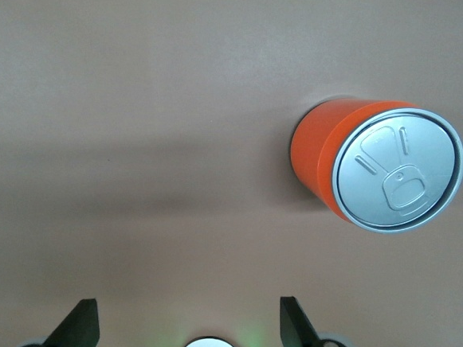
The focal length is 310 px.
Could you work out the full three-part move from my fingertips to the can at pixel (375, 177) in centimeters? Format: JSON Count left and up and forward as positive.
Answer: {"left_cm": -22, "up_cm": 5, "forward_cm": 23}
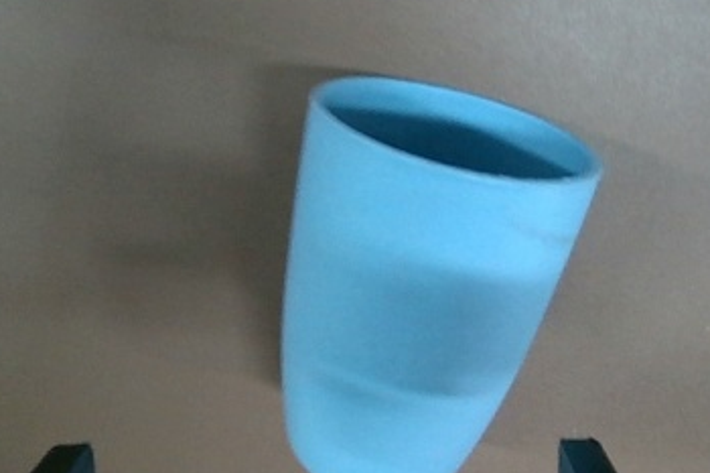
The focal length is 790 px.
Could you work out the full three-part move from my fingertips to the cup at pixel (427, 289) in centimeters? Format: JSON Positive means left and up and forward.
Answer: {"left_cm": -2, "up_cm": 3, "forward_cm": 2}
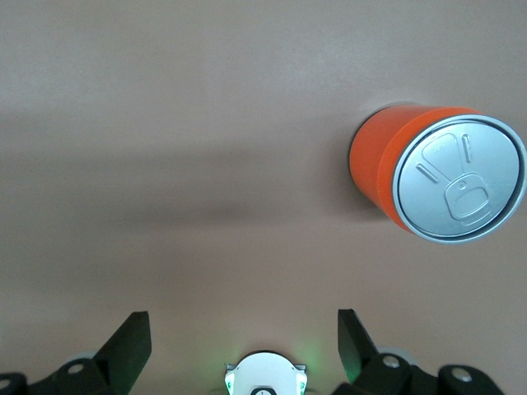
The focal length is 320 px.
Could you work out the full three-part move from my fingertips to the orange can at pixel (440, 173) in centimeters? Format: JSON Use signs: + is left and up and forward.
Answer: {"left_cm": -23, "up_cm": 6, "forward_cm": 23}
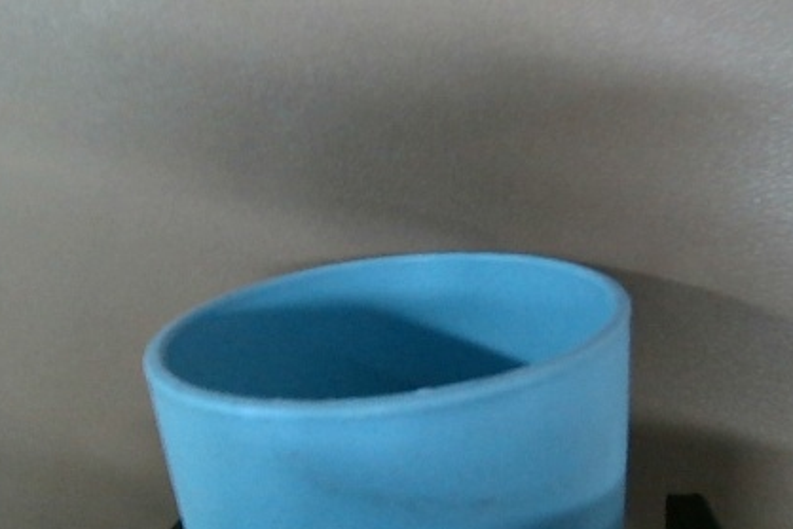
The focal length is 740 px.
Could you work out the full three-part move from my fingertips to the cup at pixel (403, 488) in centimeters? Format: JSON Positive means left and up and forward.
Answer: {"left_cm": 0, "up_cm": 3, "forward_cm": -6}
